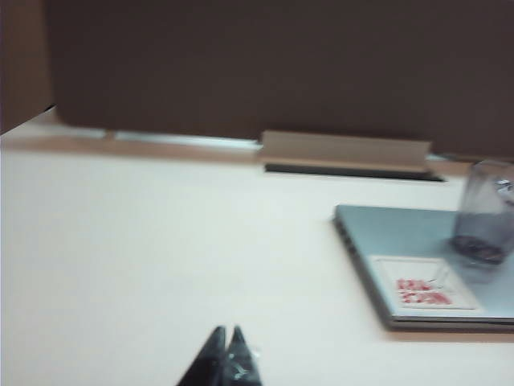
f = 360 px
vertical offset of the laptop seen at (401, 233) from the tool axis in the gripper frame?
It's 19.9 cm down in the gripper's frame.
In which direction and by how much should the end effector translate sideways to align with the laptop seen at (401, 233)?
About 18.8 cm right.
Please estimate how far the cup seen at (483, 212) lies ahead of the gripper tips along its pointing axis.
Around 29.5 cm forward.
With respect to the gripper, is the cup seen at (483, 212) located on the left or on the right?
From what I can see, right.
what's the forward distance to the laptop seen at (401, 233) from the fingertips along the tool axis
About 33.3 cm along the axis.
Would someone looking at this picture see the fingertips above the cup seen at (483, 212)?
No.
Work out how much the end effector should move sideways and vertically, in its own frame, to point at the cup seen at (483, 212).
Move the gripper 25.9 cm right and 14.3 cm down.
